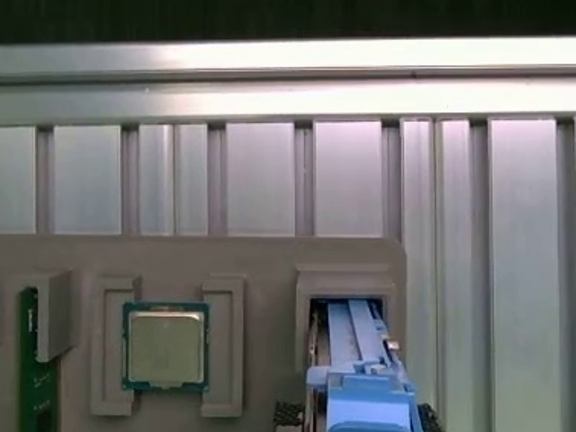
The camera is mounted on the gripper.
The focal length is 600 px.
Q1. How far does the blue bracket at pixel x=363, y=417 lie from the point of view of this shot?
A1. About 11.7 cm

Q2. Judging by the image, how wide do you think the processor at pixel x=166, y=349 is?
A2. About 3.5 cm

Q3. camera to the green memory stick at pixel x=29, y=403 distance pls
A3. About 24.3 cm

